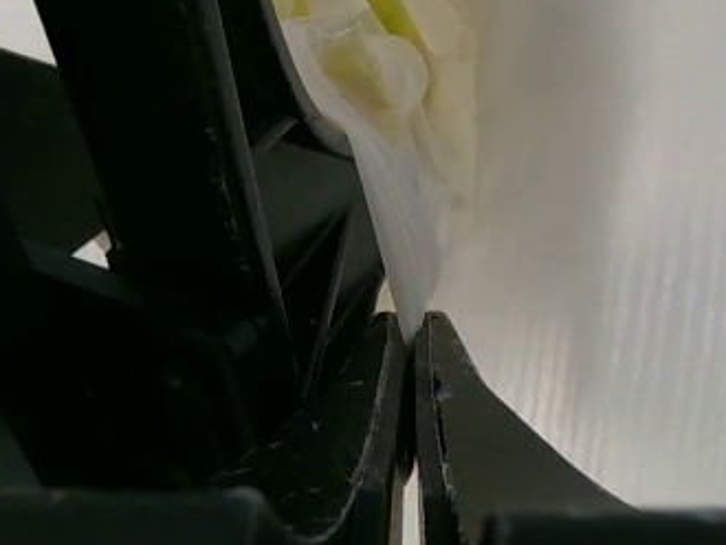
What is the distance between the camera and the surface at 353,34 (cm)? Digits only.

17

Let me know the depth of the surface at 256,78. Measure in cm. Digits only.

13

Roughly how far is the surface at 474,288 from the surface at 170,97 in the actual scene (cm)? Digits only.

15

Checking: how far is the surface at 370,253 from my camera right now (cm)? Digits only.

16

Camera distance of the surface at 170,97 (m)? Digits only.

0.10

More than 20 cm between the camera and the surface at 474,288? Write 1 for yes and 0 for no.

1

